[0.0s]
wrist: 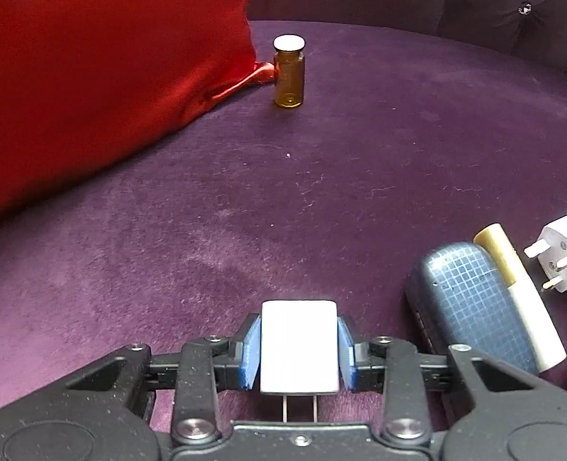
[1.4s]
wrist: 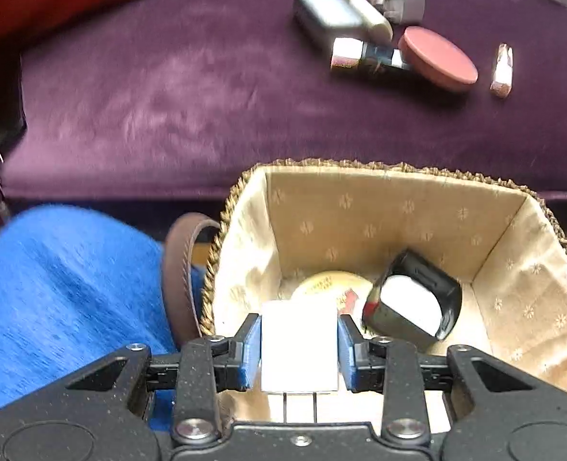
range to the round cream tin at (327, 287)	258 millimetres.
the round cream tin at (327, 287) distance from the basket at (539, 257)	163 millimetres.
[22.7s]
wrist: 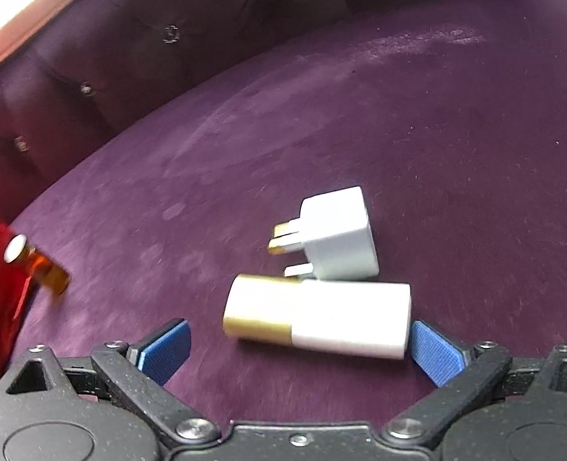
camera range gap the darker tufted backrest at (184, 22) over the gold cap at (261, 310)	144 millimetres.
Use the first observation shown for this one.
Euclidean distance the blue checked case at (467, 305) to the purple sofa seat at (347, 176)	107 millimetres.
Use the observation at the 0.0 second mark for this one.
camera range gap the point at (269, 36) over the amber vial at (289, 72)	82 millimetres.
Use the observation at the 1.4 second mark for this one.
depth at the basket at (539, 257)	216 millimetres.
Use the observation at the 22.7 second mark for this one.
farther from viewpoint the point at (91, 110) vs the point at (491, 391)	The point at (91, 110).
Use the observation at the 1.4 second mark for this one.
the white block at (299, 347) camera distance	127 millimetres.
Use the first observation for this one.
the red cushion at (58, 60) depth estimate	160 millimetres.
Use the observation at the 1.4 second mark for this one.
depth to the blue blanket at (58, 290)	111 millimetres.
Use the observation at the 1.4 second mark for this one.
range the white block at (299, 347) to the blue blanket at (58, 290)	92 millimetres.
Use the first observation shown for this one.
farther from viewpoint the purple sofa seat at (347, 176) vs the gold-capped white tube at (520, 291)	The purple sofa seat.
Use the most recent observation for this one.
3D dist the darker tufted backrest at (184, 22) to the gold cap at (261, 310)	291 millimetres.
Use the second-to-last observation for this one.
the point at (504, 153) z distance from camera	245 millimetres.
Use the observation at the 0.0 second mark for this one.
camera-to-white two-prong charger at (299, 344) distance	138 millimetres.
